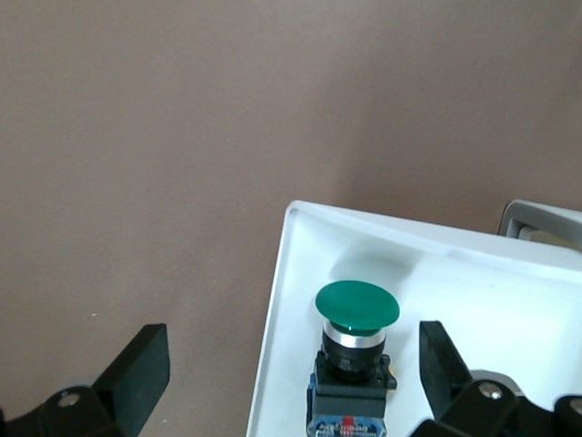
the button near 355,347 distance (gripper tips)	37mm
